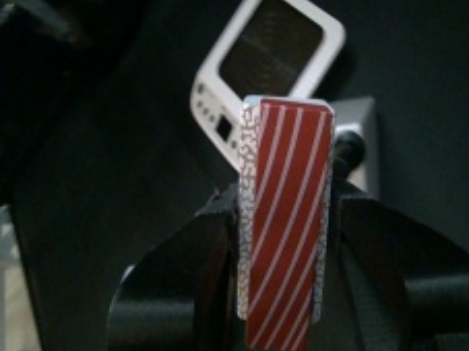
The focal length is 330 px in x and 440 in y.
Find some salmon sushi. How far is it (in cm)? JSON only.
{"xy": [288, 219], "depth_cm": 11.6}
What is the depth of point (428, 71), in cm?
36.1
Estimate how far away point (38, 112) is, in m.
0.65
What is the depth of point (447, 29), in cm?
36.3
